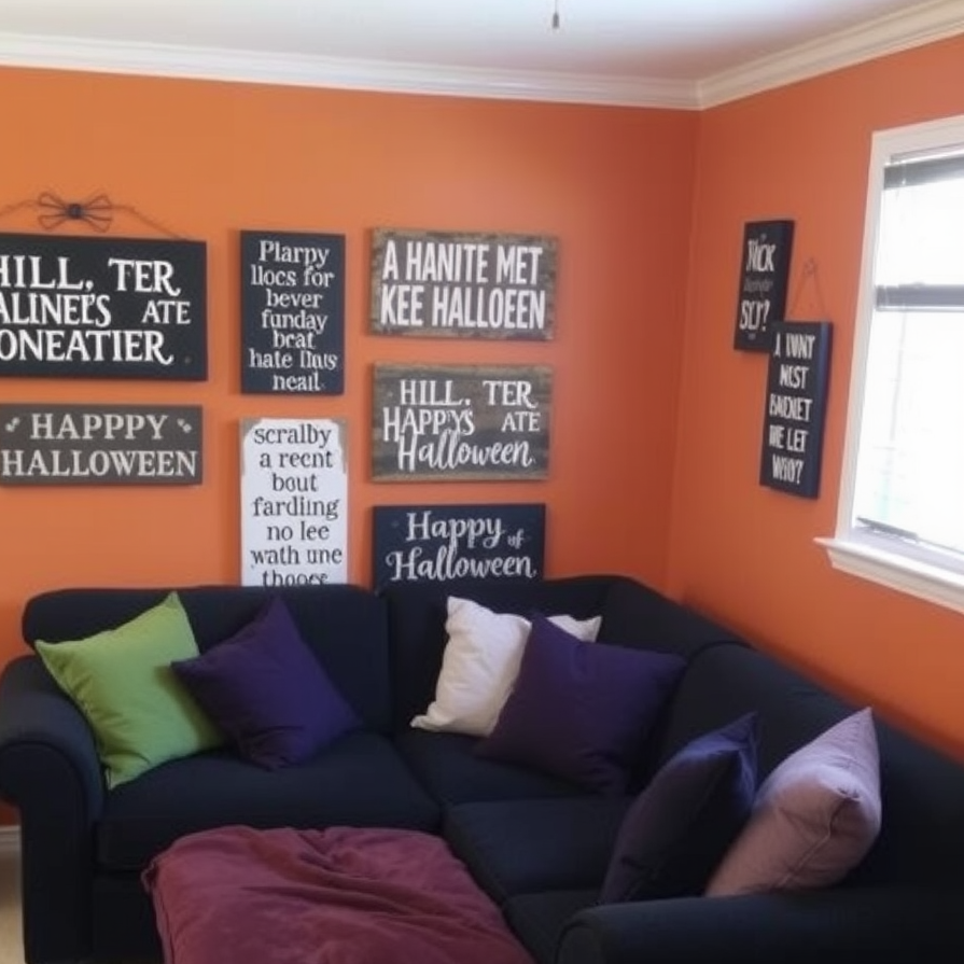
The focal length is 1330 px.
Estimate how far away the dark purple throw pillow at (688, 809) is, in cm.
243.6
